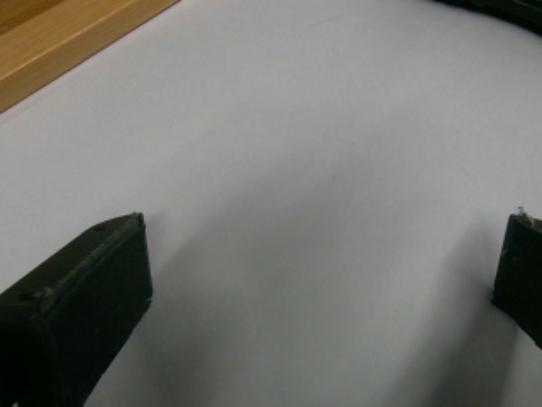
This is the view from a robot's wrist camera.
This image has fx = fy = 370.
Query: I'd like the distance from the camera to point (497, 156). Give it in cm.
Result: The range from the camera to point (497, 156) is 11.8 centimeters.
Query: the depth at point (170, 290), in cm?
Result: The camera is separated from point (170, 290) by 10.4 centimeters.
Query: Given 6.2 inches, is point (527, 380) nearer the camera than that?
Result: Yes
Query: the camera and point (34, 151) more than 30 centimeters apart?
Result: No
